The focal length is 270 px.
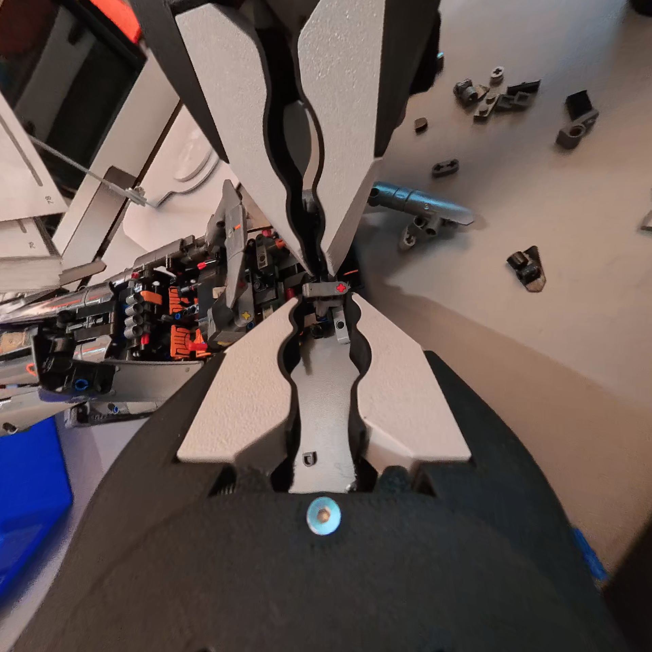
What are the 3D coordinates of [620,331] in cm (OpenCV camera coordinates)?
(13.2, 0.2, 12.3)

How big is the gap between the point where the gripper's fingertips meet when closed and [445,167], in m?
0.11

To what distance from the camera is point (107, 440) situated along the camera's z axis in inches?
10.52

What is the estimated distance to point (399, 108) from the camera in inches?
3.31

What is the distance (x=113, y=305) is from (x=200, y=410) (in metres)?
0.16

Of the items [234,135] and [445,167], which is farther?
[445,167]

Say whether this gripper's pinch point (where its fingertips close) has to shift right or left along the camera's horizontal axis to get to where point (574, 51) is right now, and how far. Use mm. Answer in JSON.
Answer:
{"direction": "right", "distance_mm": 141}

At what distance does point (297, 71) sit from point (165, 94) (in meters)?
0.43

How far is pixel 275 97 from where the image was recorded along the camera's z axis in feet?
0.30

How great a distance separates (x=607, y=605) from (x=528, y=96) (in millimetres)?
245

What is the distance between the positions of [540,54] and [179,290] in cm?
27.4

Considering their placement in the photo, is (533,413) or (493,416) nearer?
(493,416)

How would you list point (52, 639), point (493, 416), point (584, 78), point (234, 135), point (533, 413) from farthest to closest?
point (584, 78)
point (533, 413)
point (234, 135)
point (493, 416)
point (52, 639)

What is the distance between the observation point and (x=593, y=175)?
0.14m

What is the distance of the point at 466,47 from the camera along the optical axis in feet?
0.61

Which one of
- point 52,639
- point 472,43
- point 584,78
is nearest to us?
point 52,639

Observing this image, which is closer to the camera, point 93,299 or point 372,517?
point 372,517

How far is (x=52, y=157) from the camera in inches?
34.21

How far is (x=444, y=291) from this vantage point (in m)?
0.16

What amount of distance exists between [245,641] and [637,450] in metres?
0.16

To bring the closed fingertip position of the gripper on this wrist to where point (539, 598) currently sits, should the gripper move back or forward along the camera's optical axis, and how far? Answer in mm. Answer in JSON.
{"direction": "back", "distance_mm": 111}

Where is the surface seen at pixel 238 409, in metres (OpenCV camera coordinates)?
(-0.024, 0.022, 0.074)

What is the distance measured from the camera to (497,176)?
160 mm

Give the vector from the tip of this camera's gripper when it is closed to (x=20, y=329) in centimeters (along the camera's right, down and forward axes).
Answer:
(-21.1, 1.8, 3.7)

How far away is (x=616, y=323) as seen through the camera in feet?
0.41

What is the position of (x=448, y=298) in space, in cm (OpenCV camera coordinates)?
(7.1, -1.6, 15.8)

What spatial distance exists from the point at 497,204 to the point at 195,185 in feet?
0.89
